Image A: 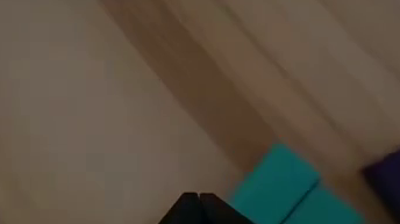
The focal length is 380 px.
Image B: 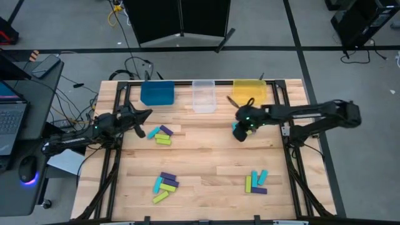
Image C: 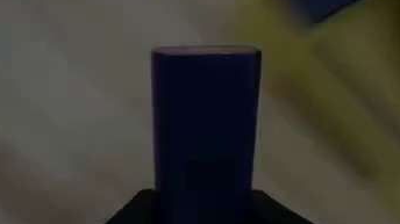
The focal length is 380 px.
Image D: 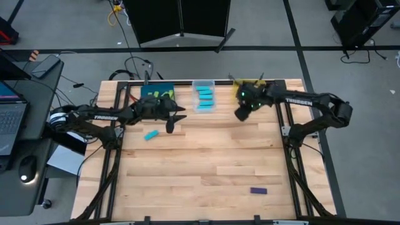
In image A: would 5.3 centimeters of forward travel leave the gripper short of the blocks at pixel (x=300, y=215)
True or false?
false
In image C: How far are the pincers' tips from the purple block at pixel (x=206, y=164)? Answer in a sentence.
The purple block at pixel (x=206, y=164) is located 2.5 centimeters from the end effector's fingertips.
